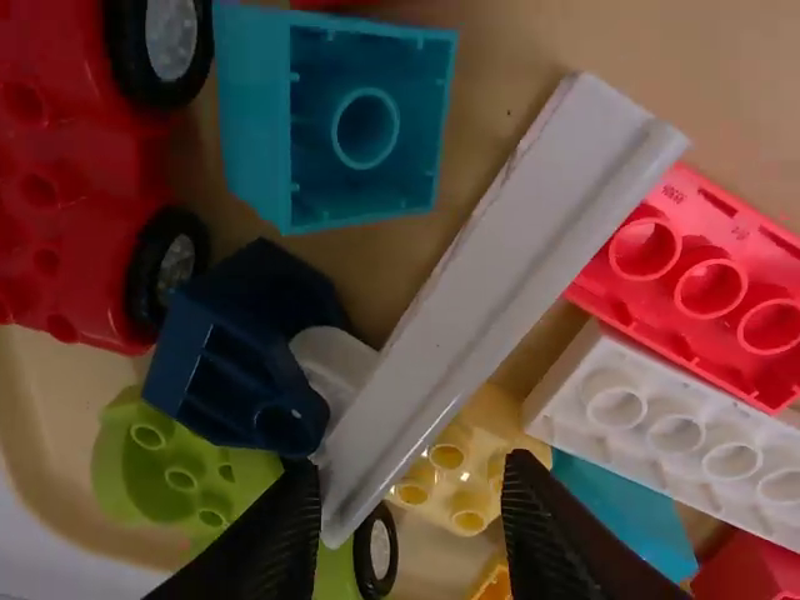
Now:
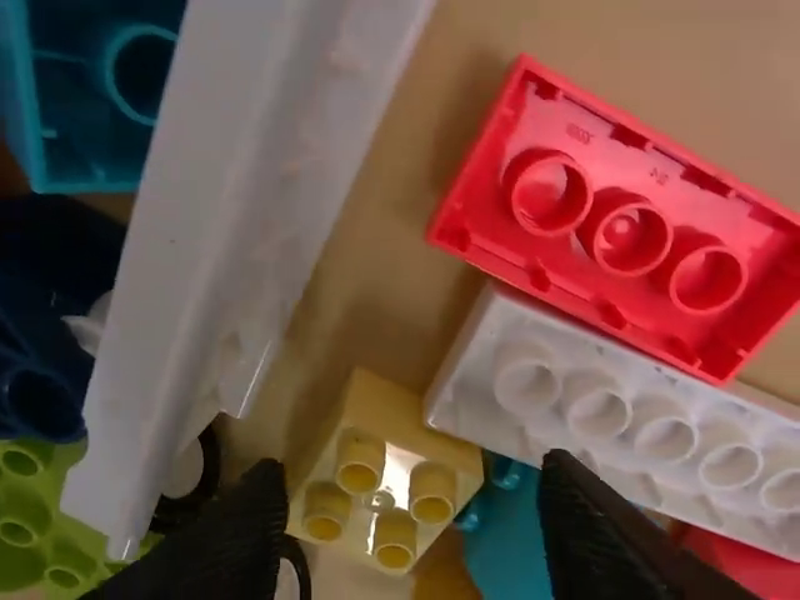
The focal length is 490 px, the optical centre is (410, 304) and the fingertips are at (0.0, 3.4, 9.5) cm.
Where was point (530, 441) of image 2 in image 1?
[611, 450]
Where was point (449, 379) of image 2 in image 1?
[551, 398]
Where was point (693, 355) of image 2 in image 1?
[751, 386]
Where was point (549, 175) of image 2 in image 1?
[640, 228]
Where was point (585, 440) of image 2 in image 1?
[658, 453]
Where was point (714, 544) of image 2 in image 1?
[762, 549]
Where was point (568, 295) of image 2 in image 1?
[648, 330]
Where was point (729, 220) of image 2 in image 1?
[798, 276]
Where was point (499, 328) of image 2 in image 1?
[600, 361]
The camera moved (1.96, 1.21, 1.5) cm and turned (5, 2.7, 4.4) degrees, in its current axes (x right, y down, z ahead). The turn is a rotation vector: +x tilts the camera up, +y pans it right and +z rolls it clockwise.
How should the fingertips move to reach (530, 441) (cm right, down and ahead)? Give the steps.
Match in image 1: (611, 450)
Lens distortion: small
Corrected for the turn = (611, 450) rotated by (-5, -2.7, -4.4) degrees = (602, 479)
Disparity in x = 602 - 530 = 72 px
Pixels from centre = 602 - 410 = 192 px
Depth = (focal length · move right - pixels from centre · move ahead) / disparity = (490 · 1.96 - 192 · 1.5) / 72 = (960.4 - 288) / 72 = 672.4 / 72 = 9.3 cm
Right of the camera = (x - centre x) · depth / focal length = (530 - 410) · 9.3 / 490 = 2.3 cm
Down from the camera = (y - centre y) · depth / focal length = (441 - 304) · 9.3 / 490 = 2.6 cm
From the fingertips = (right, down, depth) - fingertips = (2.3, 2.6, 9.3) - (0.0, 3.4, 9.5) = (2.3, -0.8, -0.2) cm
Between the fingers? maybe
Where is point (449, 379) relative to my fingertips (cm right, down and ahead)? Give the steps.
Match in image 1: (551, 398)
Lens distortion: small
Corrected for the turn = (551, 398) rotated by (-5, -2.7, -4.4) degrees = (537, 431)
Disparity in x = 537 - 449 = 88 px
Pixels from centre = 537 - 410 = 127 px
Depth = (focal length · move right - pixels from centre · move ahead) / disparity = (490 · 1.96 - 127 · 1.5) / 88 = (960.4 - 190.5) / 88 = 769.9 / 88 = 8.7 cm
Right of the camera = (x - centre x) · depth / focal length = (449 - 410) · 8.7 / 490 = 0.7 cm
Down from the camera = (y - centre y) · depth / focal length = (379 - 304) · 8.7 / 490 = 1.3 cm
From the fingertips = (right, down, depth) - fingertips = (0.7, 1.3, 8.7) - (0.0, 3.4, 9.5) = (0.7, -2.1, -0.8) cm
Between the fingers? no
